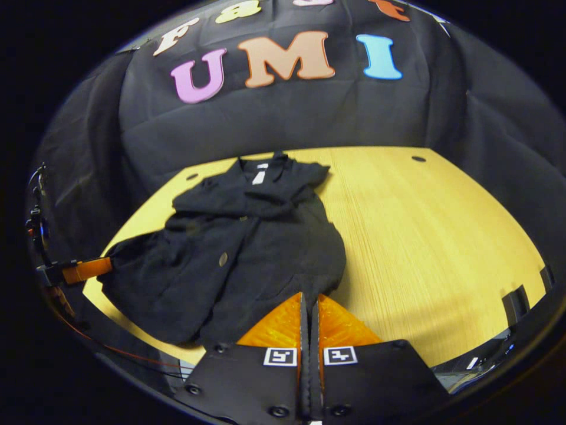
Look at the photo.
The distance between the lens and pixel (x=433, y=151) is 64.1 centimeters.
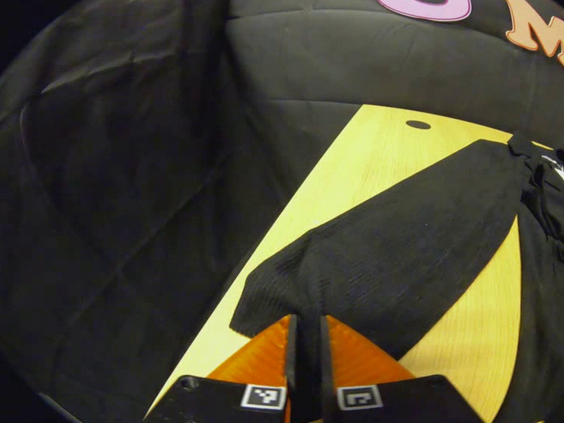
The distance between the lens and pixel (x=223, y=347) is 13.4 centimeters.
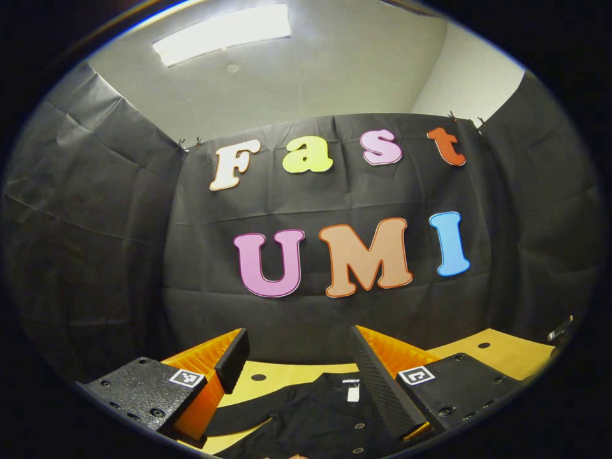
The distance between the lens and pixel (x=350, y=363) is 59.8 centimeters.
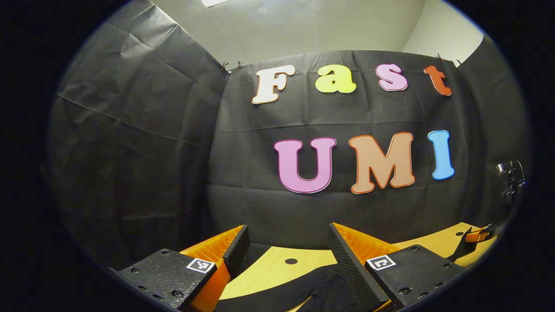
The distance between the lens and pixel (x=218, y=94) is 101.6 centimeters.
